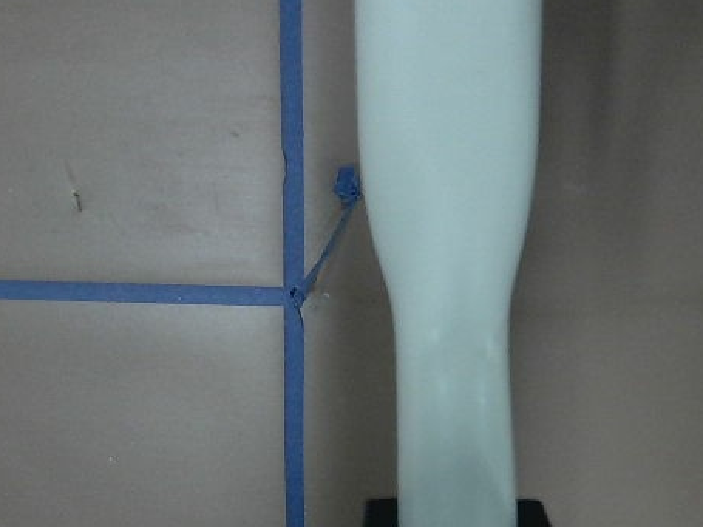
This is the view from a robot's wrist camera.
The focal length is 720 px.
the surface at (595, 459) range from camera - 36.7 cm.
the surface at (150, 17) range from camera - 32.6 cm.
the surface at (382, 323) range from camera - 35.6 cm.
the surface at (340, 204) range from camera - 34.2 cm.
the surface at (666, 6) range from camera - 30.6 cm.
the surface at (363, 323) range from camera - 35.7 cm.
